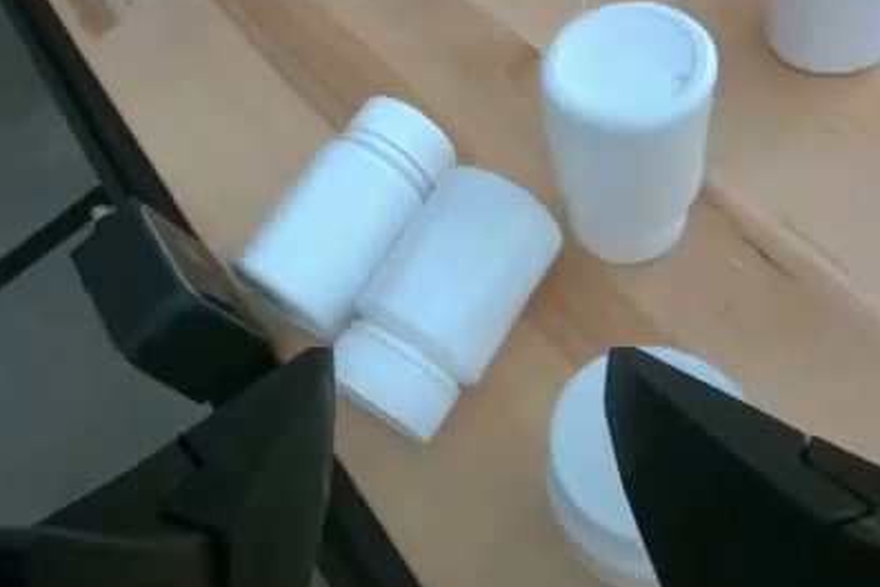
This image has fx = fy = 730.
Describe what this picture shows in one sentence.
Several plain white plastic bottles stand or lie on a wooden tabletop, with the dark fingers of a gripper reaching in from the bottom of the view.
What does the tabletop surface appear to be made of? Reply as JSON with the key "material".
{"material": "wood"}
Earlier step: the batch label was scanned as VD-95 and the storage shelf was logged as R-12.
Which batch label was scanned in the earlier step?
The batch label scanned was VD-95.
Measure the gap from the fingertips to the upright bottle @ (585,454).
6.0 centimetres.
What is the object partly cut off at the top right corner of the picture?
It is a white, rounded container, only the lower part of which is visible.
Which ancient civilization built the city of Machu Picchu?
The Inca
